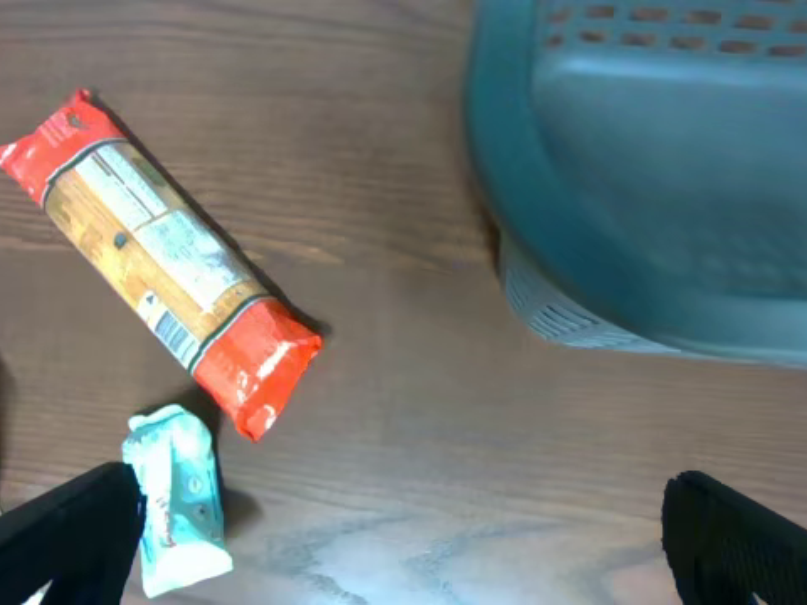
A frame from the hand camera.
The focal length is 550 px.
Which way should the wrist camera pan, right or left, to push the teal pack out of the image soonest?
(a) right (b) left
a
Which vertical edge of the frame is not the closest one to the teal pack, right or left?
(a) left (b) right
b
